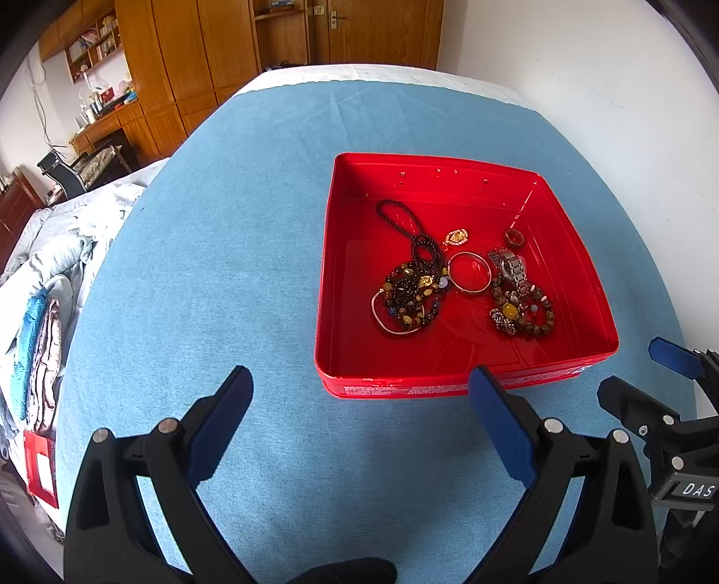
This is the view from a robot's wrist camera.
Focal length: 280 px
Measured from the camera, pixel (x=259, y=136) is 419 mm away.
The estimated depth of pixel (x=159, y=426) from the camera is 62 mm.
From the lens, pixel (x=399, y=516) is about 157 mm away.
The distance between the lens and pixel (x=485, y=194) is 302 mm.
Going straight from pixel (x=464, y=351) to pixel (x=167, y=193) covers 477 mm.
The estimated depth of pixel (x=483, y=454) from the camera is 179 mm.
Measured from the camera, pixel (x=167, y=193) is 349 mm away.
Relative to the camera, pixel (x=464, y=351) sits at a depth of 226 mm.
